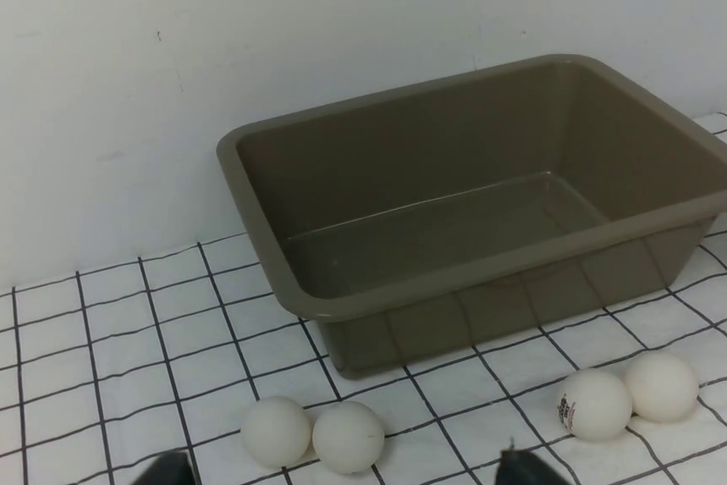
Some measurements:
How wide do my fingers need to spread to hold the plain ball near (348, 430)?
Width-wise, the plain ball near (348, 430) comes in at 4.0 centimetres.

